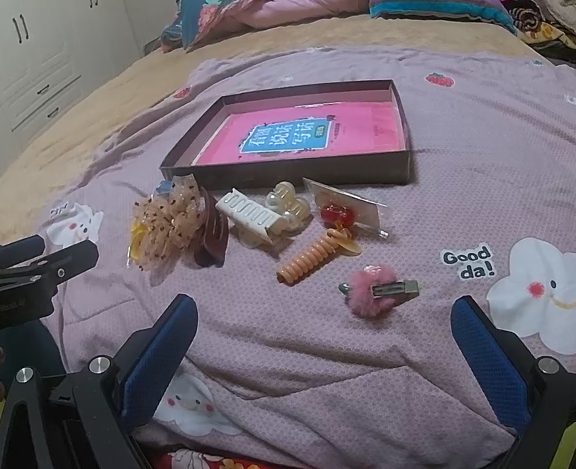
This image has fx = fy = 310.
**Under 78 cm from the camera, the sheer spotted bow near (172, 218)? Reply YES or NO.**
YES.

**Work out how much farther pixel (149, 59) lies from the camera than pixel (309, 286) does.**
116.3 cm.

**Of pixel (286, 39) and the pink fluffy clip near (375, 287), which has the smaller depth?**
The pink fluffy clip near (375, 287).

**Depth reading at pixel (266, 403)?**
23.3 cm.

**What is the Euclidean distance between the pink fluffy clip near (375, 287) and the sheer spotted bow near (172, 218)?**
22.1 cm.

